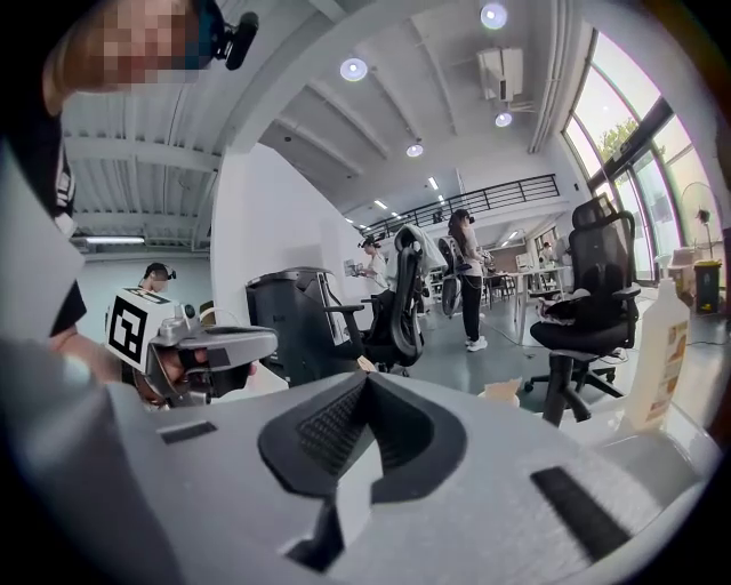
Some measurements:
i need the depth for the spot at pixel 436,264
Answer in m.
0.978 m.
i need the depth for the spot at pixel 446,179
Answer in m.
5.512 m.
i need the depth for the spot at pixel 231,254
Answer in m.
1.153 m.
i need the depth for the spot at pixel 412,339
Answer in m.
1.006 m.
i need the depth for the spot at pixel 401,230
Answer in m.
1.001 m.
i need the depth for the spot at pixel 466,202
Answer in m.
4.883 m.
